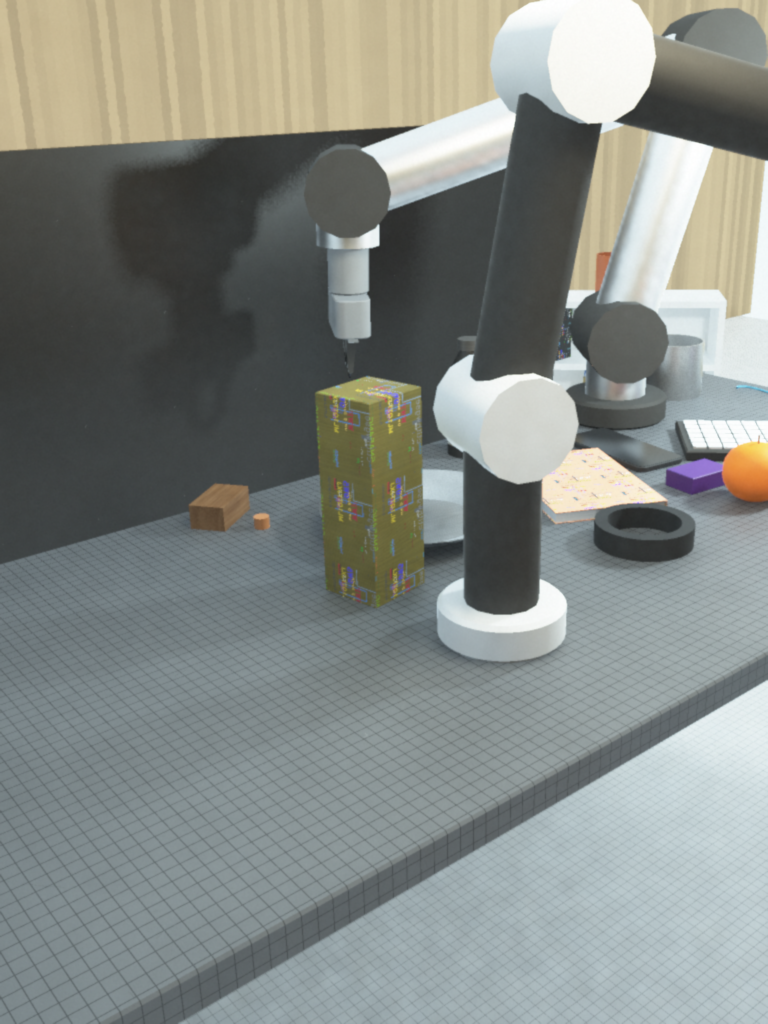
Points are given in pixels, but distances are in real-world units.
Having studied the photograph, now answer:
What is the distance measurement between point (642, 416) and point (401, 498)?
60.3cm

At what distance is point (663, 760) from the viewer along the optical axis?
7.330 ft

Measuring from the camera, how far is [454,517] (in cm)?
118.4

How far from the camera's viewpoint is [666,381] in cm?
159.0

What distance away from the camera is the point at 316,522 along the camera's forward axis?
3.916 ft

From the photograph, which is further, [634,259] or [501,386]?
[634,259]

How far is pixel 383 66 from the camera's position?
4.412 metres

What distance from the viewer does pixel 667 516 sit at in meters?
1.131

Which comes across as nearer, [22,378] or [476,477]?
[476,477]

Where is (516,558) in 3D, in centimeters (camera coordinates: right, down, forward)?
(10.9, 3.8, 88.0)

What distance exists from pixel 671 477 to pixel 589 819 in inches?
40.45

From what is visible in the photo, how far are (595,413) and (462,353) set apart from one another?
9.35 inches

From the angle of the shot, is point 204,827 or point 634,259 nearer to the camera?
point 204,827

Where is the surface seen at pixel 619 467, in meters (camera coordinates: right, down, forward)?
(0.285, -0.054, 1.293)

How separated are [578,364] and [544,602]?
1.907 m

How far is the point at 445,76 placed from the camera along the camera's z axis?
4.608 metres

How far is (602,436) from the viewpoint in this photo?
142.3 centimetres
